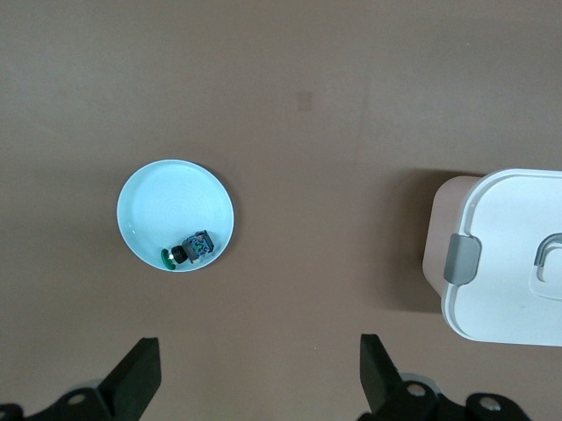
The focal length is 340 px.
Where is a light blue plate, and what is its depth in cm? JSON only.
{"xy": [159, 197], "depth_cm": 54.7}
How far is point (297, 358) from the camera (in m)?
0.63
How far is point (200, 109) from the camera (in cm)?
52.0
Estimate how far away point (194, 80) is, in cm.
51.0
